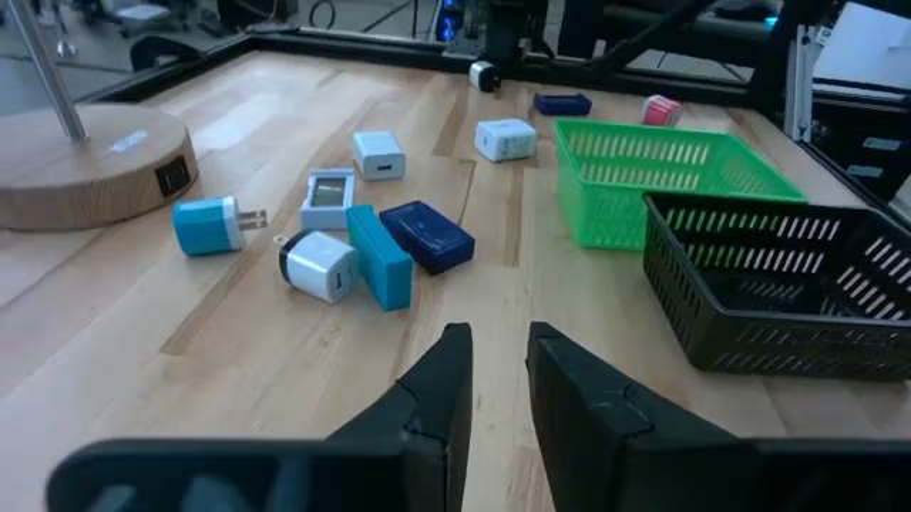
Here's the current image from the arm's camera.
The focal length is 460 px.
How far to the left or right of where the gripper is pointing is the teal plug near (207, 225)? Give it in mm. Roughly 162 millimeters to the left for the teal plug near (207, 225).
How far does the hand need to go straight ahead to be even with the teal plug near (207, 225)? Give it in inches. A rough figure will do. Still 7 inches.
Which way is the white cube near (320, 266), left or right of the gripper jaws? The answer is left.
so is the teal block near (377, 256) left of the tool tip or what yes
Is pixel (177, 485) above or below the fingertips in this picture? Pixel (177, 485) appears below the fingertips in the picture.
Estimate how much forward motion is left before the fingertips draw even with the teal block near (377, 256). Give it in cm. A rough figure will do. It's 14 centimeters.
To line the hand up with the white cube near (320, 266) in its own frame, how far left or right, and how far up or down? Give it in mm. The alignment correction needed for the white cube near (320, 266) in gripper coordinates is 85 millimeters to the left and 32 millimeters down.
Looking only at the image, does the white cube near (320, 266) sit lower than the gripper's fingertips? No.
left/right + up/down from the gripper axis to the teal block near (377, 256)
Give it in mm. The alignment correction needed for the teal block near (377, 256) in the tool frame is 54 millimeters to the left and 27 millimeters down.
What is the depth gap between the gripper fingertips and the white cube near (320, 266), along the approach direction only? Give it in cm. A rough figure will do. 13 centimeters from the fingertips.
